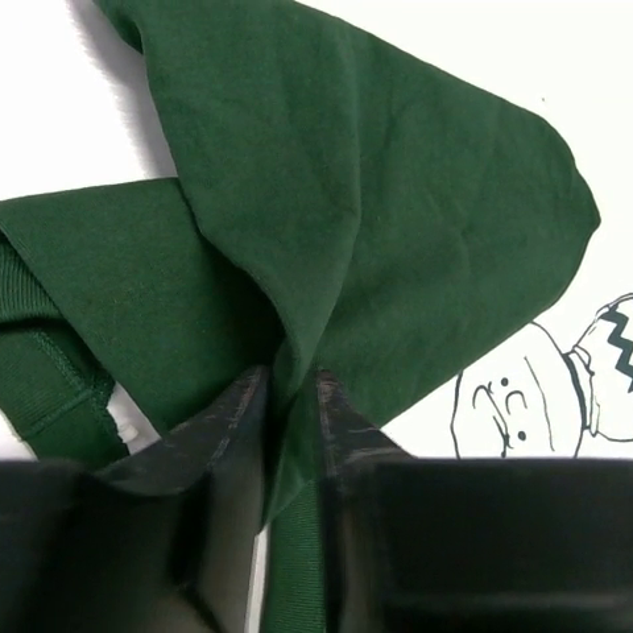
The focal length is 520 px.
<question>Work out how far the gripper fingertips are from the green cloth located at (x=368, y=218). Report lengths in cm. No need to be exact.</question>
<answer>approx. 8 cm</answer>
